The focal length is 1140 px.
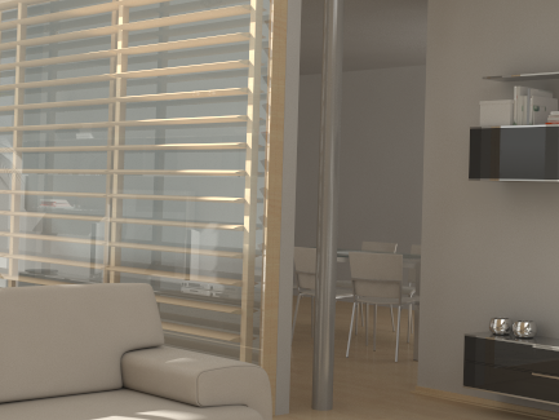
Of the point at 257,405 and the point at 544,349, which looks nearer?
the point at 257,405

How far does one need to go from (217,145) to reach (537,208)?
1895mm

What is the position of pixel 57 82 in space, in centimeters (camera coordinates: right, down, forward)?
(-105, -61, 558)

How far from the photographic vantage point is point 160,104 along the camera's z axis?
234 inches

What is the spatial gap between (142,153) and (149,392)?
5.27 ft

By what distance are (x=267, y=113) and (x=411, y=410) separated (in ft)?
6.31

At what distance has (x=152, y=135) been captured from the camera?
5.93m

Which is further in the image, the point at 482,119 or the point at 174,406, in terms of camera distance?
the point at 482,119

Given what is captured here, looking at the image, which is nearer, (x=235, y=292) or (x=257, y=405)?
(x=257, y=405)

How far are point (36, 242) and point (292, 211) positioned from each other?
1563 millimetres

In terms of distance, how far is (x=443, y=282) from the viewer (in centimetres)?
712

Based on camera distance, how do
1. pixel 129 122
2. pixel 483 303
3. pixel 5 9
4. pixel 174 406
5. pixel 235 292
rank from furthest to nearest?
pixel 483 303 > pixel 235 292 > pixel 129 122 > pixel 5 9 > pixel 174 406

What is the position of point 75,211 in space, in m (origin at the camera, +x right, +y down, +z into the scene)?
(-0.98, 0.00, 5.67)

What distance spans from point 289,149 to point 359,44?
4.73 m

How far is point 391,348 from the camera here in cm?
939

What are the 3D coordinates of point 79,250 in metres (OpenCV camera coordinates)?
(-0.96, 0.19, 5.69)

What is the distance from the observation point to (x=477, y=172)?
21.4 feet

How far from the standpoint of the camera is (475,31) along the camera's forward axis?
694 centimetres

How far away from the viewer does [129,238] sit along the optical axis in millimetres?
5865

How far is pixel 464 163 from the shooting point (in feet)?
23.0

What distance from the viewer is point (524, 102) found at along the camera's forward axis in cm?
632

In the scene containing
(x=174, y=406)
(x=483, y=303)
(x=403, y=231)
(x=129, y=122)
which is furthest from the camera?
(x=403, y=231)

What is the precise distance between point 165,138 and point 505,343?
7.17 feet
